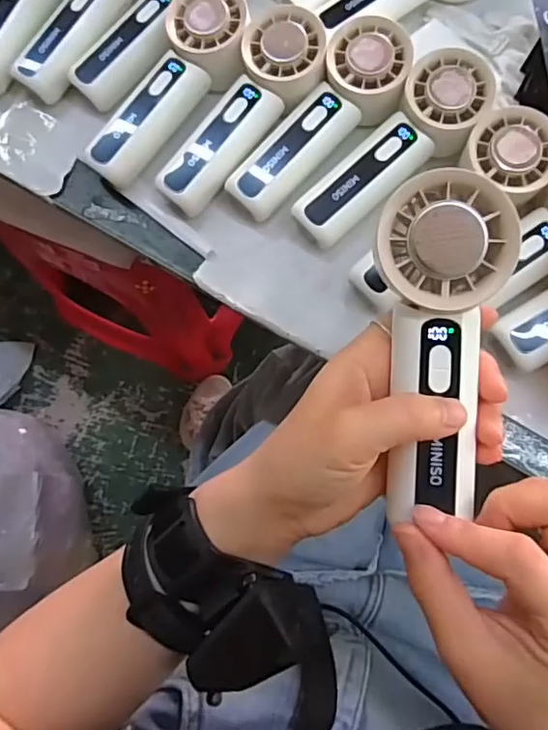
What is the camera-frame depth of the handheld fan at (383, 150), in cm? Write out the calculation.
Edge pixels: (480, 56), (317, 245)
True size across the view ≈ 16.6 cm
Size in pixels = √((480 - 317)² + (245 - 56)²) = 250 px
Focal length ≈ 580 px
Depth = focal length · true size / size in pixels = 580 · 16.6 / 250 = 38.5 cm
